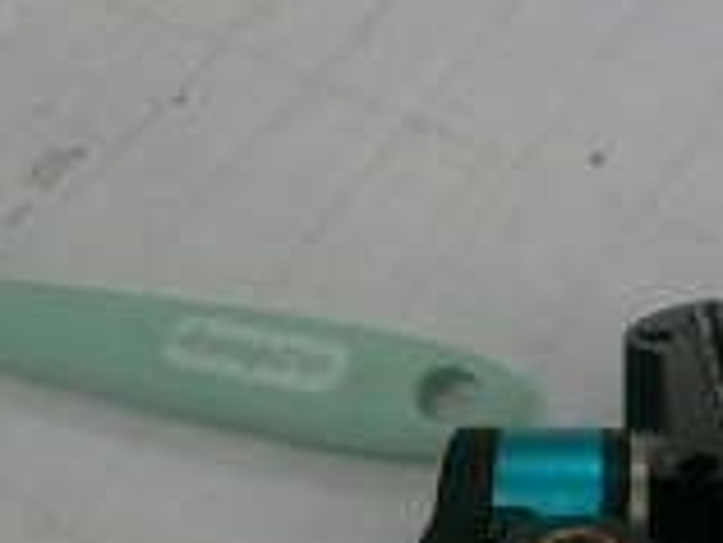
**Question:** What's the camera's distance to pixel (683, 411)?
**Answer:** 7.7 centimetres

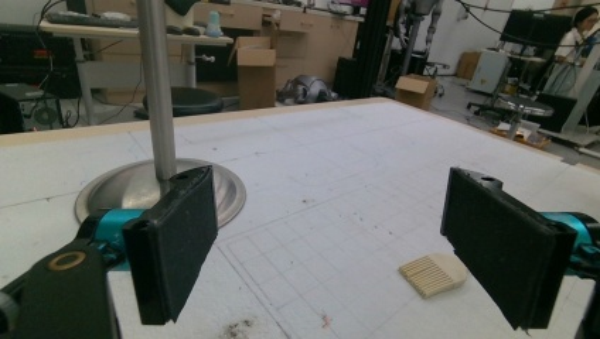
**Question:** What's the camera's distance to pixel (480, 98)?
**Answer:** 409.8 centimetres

